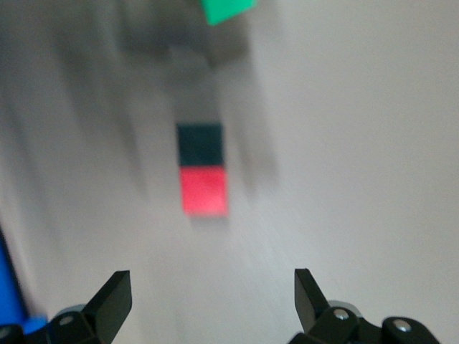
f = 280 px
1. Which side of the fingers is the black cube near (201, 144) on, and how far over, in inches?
That's 0.6 inches left.
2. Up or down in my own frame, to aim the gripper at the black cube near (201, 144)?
Shift up.
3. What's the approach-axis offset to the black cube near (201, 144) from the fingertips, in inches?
Estimated 3.4 inches.
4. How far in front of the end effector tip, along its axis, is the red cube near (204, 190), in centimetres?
4.7 centimetres in the pointing direction.
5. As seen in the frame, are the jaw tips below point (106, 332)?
No.
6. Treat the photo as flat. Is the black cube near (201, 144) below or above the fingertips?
In the photo, the black cube near (201, 144) is above the fingertips.
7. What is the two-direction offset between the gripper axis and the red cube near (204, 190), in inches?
It's 0.3 inches left and 1.6 inches up.
